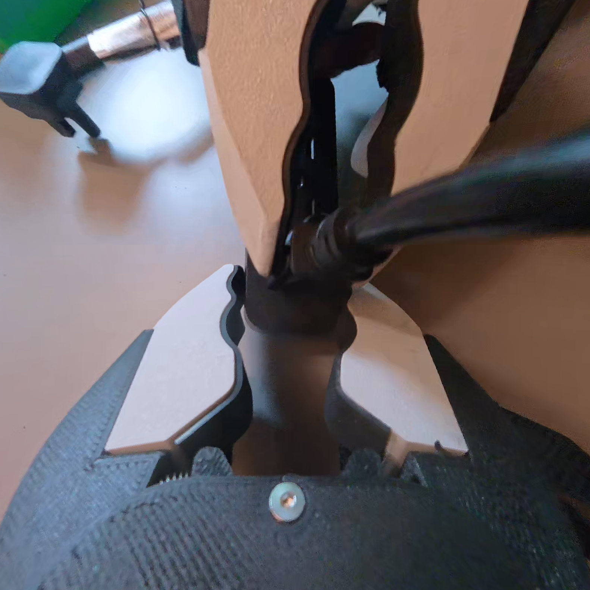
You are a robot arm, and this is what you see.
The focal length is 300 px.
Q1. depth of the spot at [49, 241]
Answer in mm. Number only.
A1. 173

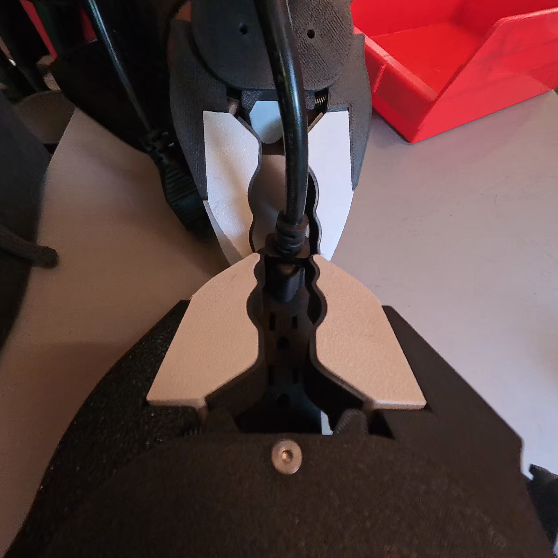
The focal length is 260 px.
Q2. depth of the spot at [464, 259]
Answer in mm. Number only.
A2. 206

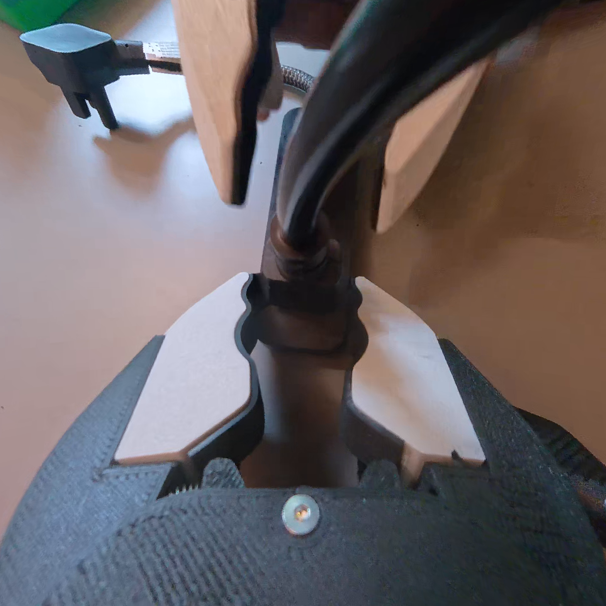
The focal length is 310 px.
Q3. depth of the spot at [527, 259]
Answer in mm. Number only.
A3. 151

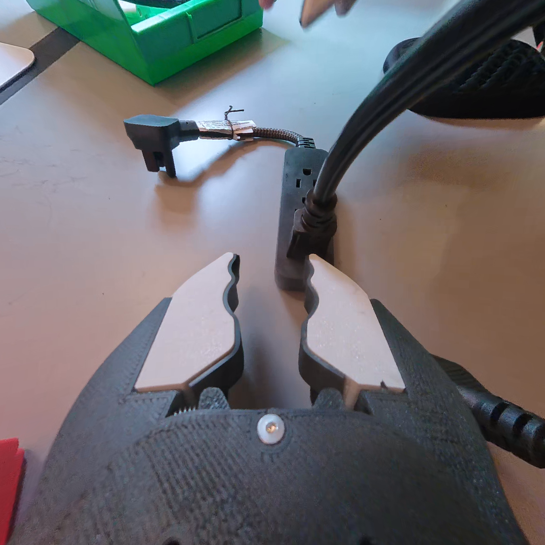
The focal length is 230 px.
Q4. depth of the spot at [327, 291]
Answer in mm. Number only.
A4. 97

